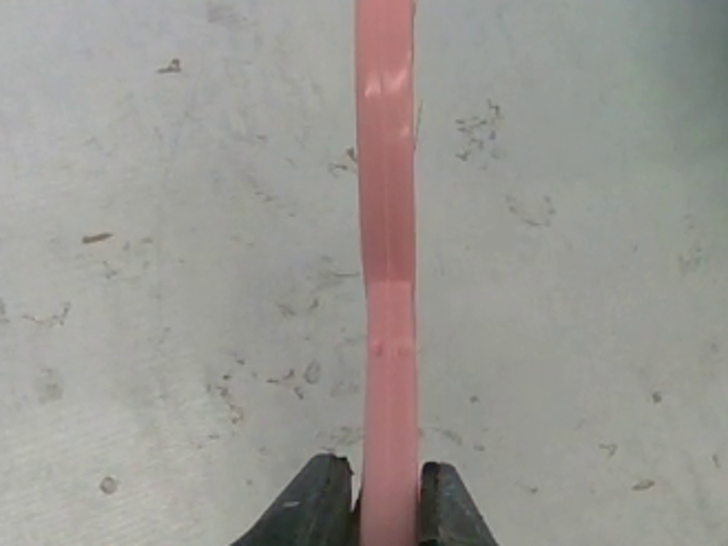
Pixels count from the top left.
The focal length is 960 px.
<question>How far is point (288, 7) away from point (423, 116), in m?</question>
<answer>About 0.085 m, straight-line.</answer>
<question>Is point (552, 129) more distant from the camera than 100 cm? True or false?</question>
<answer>False</answer>
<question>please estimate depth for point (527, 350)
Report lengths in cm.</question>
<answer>Looks like 45.7 cm.</answer>
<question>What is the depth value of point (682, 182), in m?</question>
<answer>Approximately 0.505 m.</answer>
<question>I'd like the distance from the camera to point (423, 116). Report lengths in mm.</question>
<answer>Roughly 488 mm.</answer>
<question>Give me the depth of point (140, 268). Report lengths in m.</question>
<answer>Around 0.435 m.</answer>
